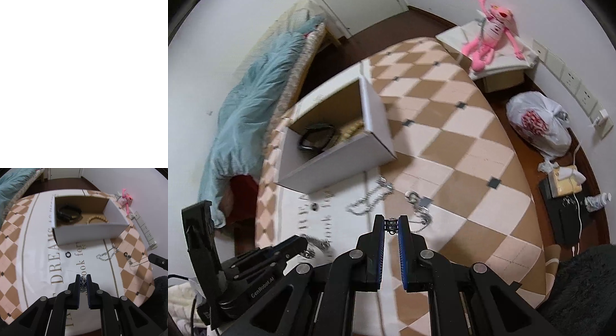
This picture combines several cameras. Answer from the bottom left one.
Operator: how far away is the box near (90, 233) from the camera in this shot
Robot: Approx. 175 mm.
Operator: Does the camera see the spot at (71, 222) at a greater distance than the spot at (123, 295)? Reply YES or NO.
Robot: YES.
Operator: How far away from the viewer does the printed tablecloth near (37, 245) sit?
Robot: Approx. 179 mm.
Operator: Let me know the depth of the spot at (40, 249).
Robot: Approx. 177 mm.
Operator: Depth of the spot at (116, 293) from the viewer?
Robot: Approx. 171 mm.
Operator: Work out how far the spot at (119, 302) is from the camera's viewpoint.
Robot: Approx. 63 mm.
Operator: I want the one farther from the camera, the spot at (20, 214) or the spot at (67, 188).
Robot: The spot at (67, 188).
